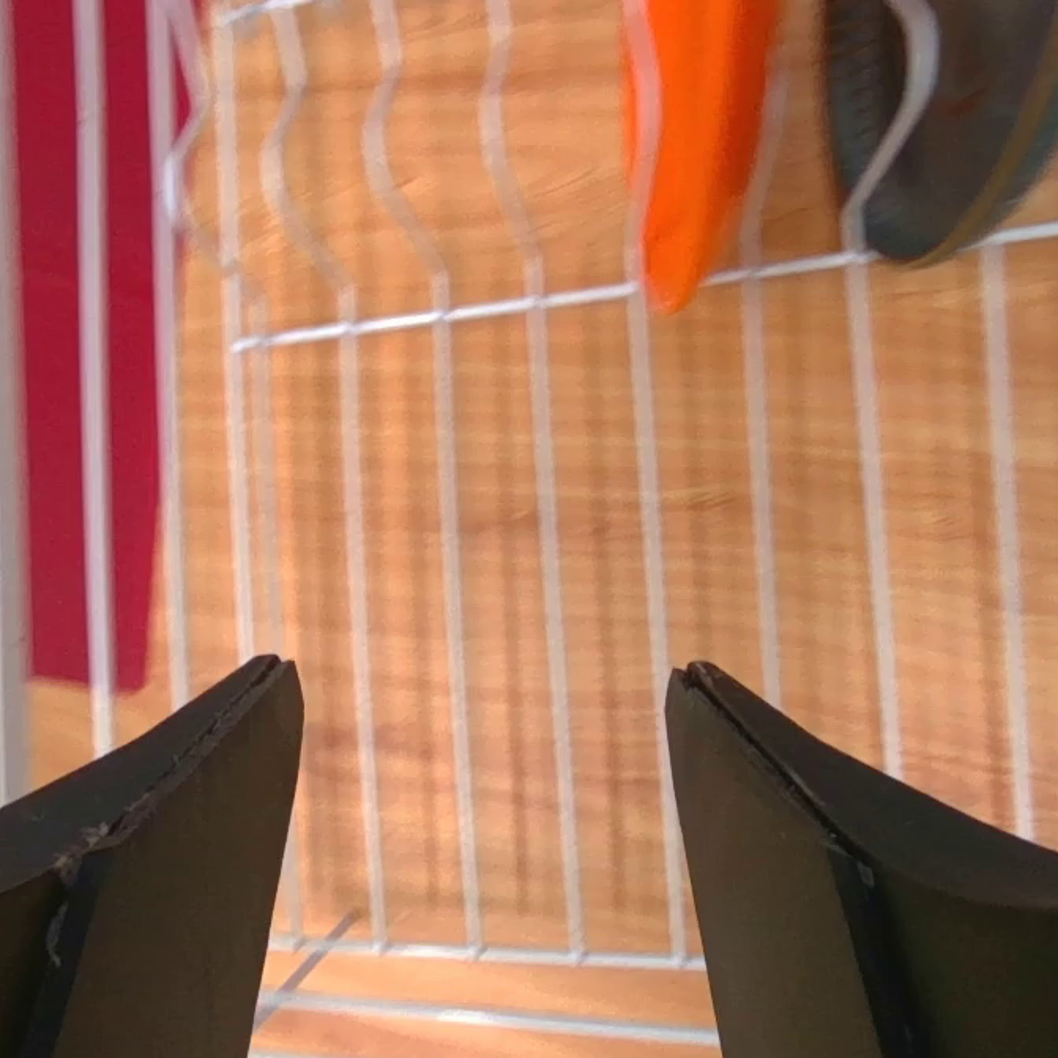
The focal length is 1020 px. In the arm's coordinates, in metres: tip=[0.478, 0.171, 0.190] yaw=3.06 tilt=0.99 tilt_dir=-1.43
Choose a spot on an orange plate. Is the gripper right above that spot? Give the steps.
Orange plate: pixel (705, 152)
Where the gripper would land: (655, 660)
Gap right in the picture ≈ 0.028 m
Gap up in the picture ≈ 0.108 m
Picture right, in the arm's axes = (cos(yaw), sin(yaw)) = (cos(3.06), sin(3.06)) = (-0.997, 0.082)
Picture up, in the arm's axes = (-sin(yaw), cos(yaw)) = (-0.082, -0.997)
Move = gap right * picture right + gap up * picture up = 0.028 * (-0.997, 0.082) + 0.108 * (-0.082, -0.997) = (-0.037, -0.105) m
Target = tip + move = (0.478, 0.171) + (-0.037, -0.105) = (0.441, 0.066) m
Length of the move = sqrt((-0.037)^2 + (-0.105)^2) = 0.111 m
Lined up (within 0.02 m)? 0.111 >= 0.02, so no
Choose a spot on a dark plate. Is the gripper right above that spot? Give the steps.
Dark plate: pixel (1020, 44)
Where the gripper would land: (655, 660)
Gap right in the picture ≈ 0.085 m
Gap up in the picture ≈ 0.112 m
Picture right, in the arm's axes = (cos(yaw), sin(yaw)) = (cos(3.06), sin(3.06)) = (-0.997, 0.082)
Picture up, in the arm's axes = (-sin(yaw), cos(yaw)) = (-0.082, -0.997)
Move = gap right * picture right + gap up * picture up = 0.085 * (-0.997, 0.082) + 0.112 * (-0.082, -0.997) = (-0.094, -0.105) m
Target = tip + move = (0.478, 0.171) + (-0.094, -0.105) = (0.384, 0.066) m
Length of the move = sqrt((-0.094)^2 + (-0.105)^2) = 0.141 m
Lined up (within 0.02 m)? 0.141 >= 0.02, so no
